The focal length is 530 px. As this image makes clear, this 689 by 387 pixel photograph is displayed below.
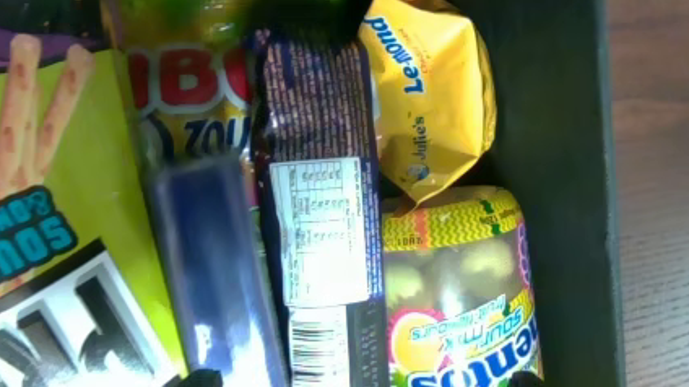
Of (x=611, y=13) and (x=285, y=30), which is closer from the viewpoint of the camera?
(x=285, y=30)

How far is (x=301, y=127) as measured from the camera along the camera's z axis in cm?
14.3

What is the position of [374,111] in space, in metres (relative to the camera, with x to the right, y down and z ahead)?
(0.009, -0.025, 0.160)

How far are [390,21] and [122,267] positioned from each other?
94 mm

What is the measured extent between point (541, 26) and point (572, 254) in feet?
0.22

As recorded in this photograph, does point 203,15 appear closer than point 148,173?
No

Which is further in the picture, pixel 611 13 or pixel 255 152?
pixel 611 13

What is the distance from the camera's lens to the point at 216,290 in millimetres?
128

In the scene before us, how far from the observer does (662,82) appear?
238 mm

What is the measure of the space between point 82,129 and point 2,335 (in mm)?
46

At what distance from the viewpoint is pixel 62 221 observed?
0.11 m

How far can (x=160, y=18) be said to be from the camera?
149 millimetres

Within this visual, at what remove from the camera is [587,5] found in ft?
0.44

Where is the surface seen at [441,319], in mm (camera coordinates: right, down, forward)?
(27, 36, 147)

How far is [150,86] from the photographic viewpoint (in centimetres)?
14.8

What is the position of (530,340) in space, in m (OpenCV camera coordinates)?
(0.057, 0.045, 0.157)

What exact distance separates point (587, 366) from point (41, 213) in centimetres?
15.3

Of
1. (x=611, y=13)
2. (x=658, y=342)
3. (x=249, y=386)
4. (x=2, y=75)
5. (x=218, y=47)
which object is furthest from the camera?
(x=658, y=342)

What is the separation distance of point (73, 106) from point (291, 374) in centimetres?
8.9

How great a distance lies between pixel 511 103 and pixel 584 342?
78mm

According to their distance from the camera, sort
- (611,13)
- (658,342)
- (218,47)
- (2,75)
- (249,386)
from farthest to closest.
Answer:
(658,342), (611,13), (218,47), (249,386), (2,75)

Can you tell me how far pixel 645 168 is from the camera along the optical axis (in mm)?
241

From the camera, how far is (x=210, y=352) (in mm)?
128
